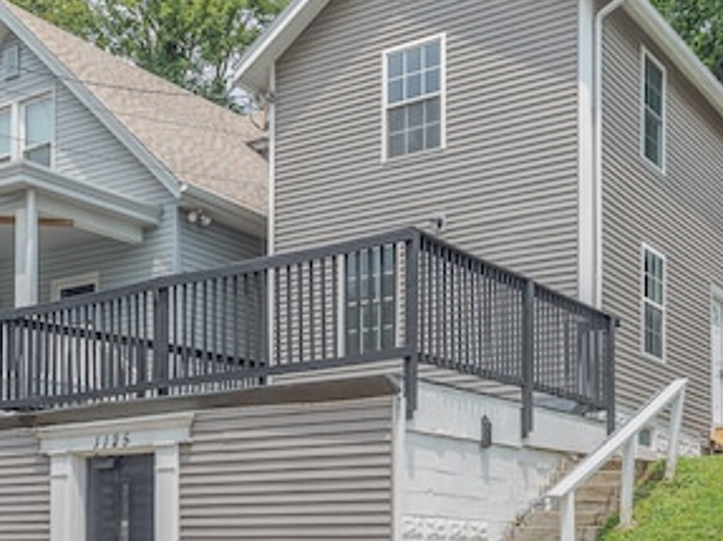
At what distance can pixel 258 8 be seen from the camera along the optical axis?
3997cm

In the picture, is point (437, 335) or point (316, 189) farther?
point (316, 189)

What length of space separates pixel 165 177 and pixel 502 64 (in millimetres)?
5641

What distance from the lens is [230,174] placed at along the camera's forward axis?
20685 mm

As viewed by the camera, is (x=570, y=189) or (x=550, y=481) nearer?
(x=550, y=481)

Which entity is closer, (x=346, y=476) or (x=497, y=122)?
(x=346, y=476)

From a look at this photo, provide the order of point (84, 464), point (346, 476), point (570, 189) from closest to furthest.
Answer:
point (346, 476) → point (84, 464) → point (570, 189)

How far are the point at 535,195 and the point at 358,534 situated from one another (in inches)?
246

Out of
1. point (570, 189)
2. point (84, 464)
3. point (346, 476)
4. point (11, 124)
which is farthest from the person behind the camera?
point (11, 124)

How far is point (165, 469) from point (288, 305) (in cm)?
183

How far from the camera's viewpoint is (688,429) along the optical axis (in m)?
17.0

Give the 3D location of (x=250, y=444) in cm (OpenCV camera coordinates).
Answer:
(-93, 147, 1095)

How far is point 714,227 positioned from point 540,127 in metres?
5.14

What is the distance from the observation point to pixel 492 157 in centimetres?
1576

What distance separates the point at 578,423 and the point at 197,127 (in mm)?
11209

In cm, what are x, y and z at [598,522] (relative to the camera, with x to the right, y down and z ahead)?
(212, 226, 1166)

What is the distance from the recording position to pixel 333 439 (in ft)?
34.3

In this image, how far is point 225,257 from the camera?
19917 mm

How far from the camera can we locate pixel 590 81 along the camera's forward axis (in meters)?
15.1

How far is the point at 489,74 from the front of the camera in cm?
1592

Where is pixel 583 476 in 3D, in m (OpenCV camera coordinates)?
(1.76, 1.64, 10.32)

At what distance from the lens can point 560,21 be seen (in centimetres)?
1542

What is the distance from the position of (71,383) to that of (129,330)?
82 cm
